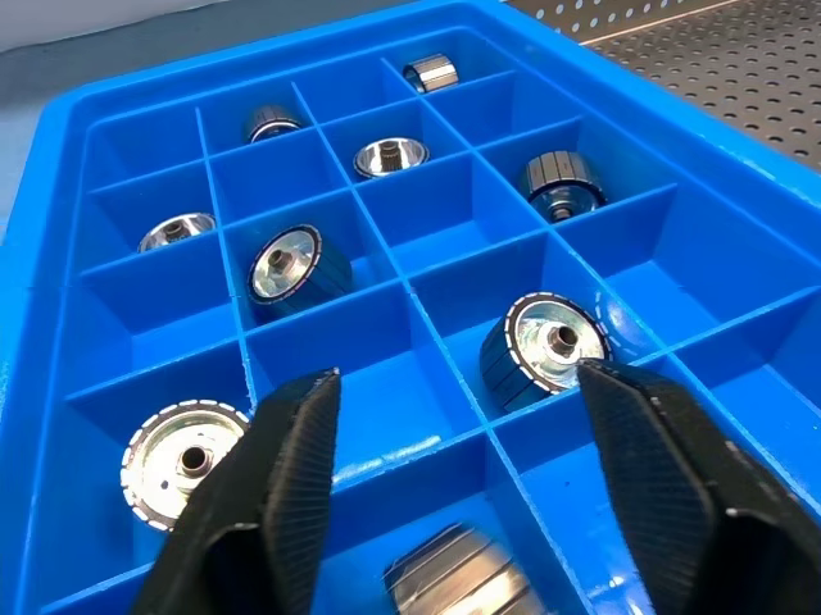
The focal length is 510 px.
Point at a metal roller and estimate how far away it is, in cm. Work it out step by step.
Position in the image: (534, 346)
Edges: (490, 390), (584, 311)
Apparent size = √((584 − 490)² + (390 − 311)²) = 123 px
Real size ≈ 4.3 cm
Distance = focal length × real size ÷ apparent size = 510 × 4.3 ÷ 123 = 17.8 cm
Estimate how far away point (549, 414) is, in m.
0.143
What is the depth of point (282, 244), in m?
0.203
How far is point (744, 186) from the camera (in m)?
0.159
